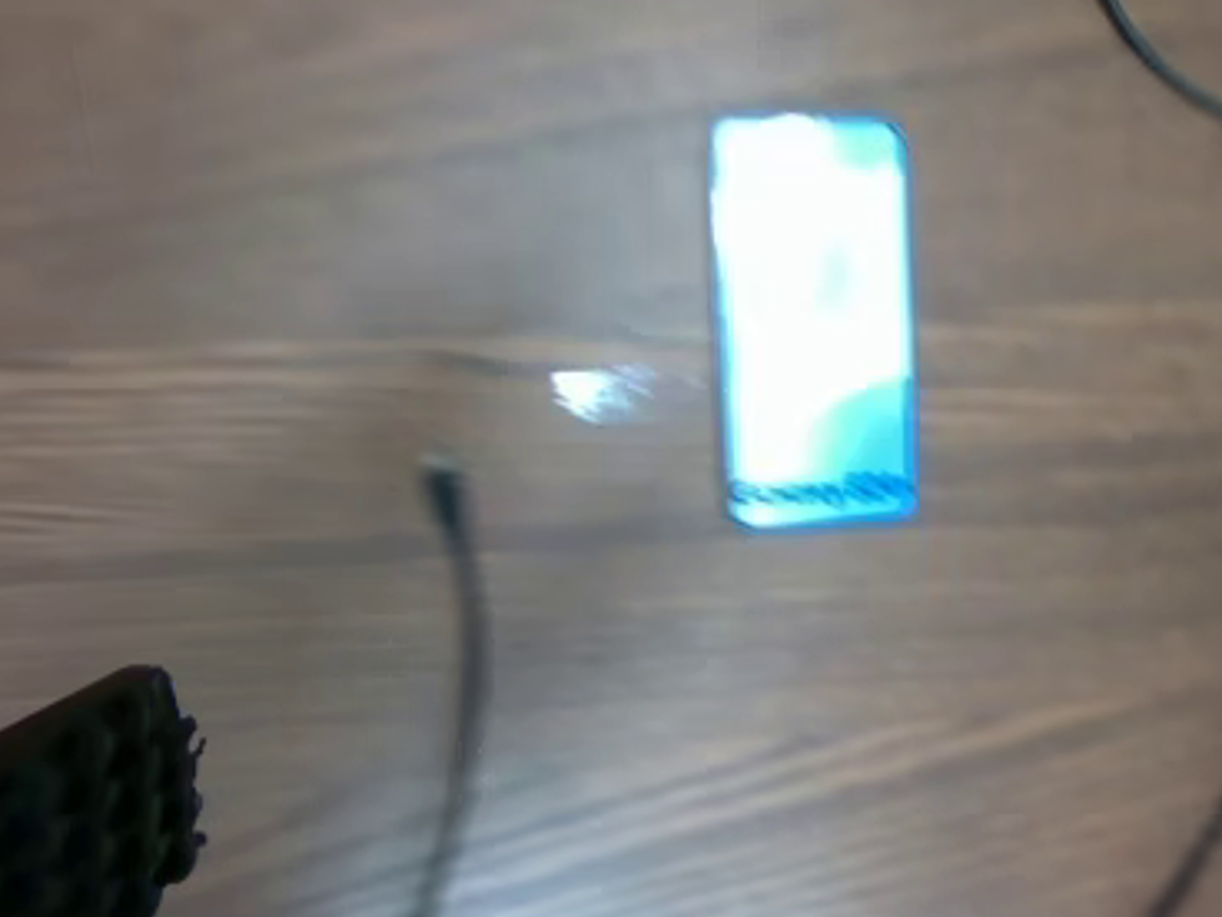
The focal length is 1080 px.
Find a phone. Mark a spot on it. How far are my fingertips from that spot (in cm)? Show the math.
Where the fingertips would meet: pixel (699, 733), depth ≈ 9.5 cm
Phone: pixel (808, 194), depth ≈ 42.0 cm
Forward = object depth - fingertip depth = 42.0 - 9.5 = 32.5 cm
Right of the fingertips ≈ 3.9 cm
Down from the fingertips ≈ -9.4 cm
Distance = √(forward² + right² + down²) = √(32.5² + 3.9² + (-9.4)²) = 34.1 cm
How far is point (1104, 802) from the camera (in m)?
0.45
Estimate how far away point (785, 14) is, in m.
0.43
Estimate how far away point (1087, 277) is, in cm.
44.8
